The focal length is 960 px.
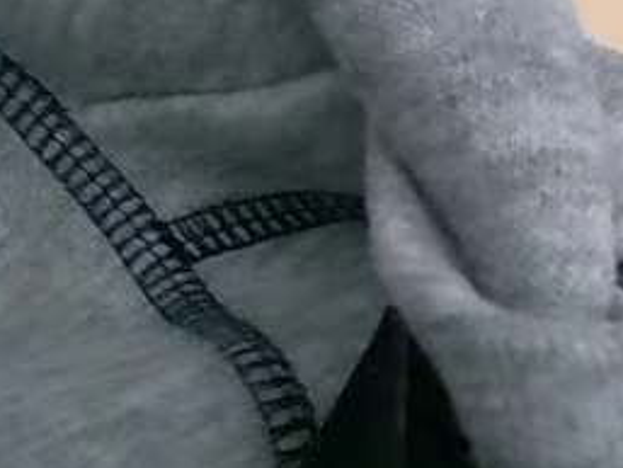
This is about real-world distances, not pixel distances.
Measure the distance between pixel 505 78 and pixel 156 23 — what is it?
4.9 centimetres

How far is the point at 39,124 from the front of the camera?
0.375 feet

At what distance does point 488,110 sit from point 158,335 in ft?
0.157

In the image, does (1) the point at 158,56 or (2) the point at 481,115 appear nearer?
(2) the point at 481,115

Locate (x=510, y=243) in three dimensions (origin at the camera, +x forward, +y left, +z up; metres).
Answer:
(0.063, -0.013, -0.001)

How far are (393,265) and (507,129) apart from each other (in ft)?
0.040

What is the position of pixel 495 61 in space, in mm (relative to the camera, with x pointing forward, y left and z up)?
(66, -13, 12)

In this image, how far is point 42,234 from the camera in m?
0.112

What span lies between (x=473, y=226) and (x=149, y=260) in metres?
0.051

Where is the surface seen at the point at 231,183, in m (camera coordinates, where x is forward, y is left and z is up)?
(0.107, 0.009, 0.006)

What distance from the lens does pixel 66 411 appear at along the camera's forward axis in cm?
9.2

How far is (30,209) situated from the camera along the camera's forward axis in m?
0.113

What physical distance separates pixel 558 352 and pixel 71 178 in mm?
69

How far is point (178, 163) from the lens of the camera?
4.27 inches

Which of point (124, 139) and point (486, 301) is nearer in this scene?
point (486, 301)

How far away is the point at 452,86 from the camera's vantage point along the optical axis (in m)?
0.066

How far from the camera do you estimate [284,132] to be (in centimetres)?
10.0

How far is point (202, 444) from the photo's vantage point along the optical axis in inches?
3.37

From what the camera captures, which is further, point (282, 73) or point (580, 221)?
point (282, 73)

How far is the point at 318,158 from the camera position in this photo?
10.0 cm
